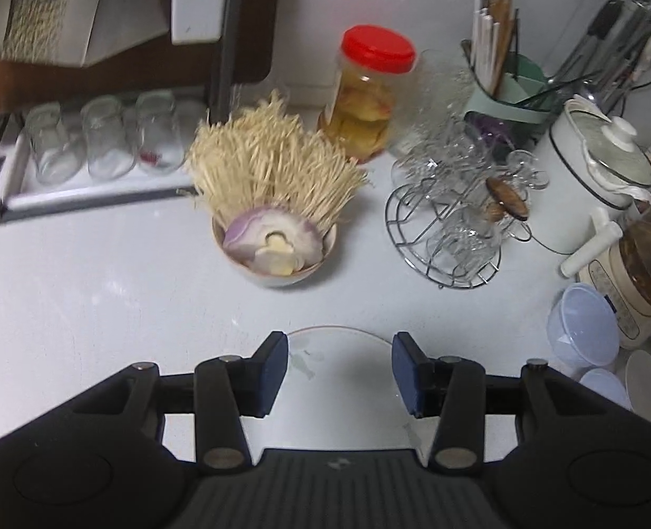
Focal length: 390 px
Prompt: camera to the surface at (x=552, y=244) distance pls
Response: Roughly 52.4 cm.

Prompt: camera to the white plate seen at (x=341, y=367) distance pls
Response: Roughly 36.1 cm.

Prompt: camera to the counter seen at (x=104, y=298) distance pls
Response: Roughly 34.5 cm.

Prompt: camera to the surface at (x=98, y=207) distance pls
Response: Roughly 39.5 cm.

